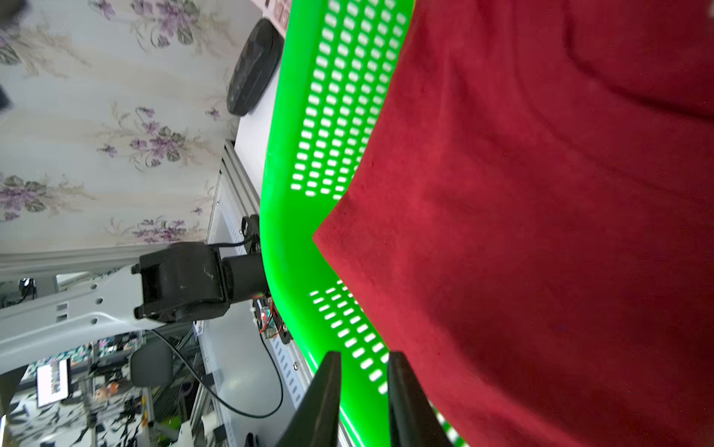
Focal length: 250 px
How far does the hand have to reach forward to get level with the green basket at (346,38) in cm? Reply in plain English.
Looks like 11.6 centimeters.
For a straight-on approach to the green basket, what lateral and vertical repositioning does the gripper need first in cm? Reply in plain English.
Translate 0.9 centimeters to the left and 11.3 centimeters up.
